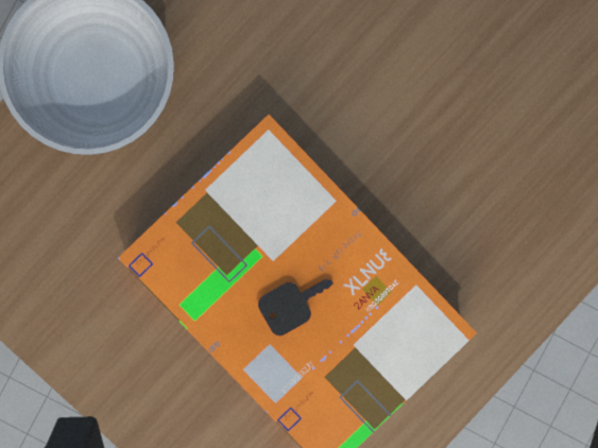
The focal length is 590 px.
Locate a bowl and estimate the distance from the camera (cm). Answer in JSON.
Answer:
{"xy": [85, 66], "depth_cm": 34.3}

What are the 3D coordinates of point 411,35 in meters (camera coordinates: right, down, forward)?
(0.067, -0.113, 0.355)

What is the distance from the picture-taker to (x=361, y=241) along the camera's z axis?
333mm

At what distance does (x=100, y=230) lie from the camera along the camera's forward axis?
1.138 ft

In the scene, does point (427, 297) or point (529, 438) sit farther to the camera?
point (529, 438)

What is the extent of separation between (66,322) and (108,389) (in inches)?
1.87

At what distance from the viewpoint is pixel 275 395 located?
33.1 centimetres

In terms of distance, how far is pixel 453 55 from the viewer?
1.168ft

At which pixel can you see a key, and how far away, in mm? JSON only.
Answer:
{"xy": [289, 306], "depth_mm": 328}

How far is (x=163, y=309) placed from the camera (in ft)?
1.143

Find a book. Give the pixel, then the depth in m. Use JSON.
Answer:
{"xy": [302, 243], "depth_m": 0.331}

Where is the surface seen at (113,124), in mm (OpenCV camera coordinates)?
(-109, -58, 341)

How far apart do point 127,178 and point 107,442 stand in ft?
0.521

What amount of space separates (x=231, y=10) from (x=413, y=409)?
264 mm

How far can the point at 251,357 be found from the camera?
1.083ft

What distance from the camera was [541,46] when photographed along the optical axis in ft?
1.175

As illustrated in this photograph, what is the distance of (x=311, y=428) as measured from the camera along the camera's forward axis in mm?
332

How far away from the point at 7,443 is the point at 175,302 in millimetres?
138
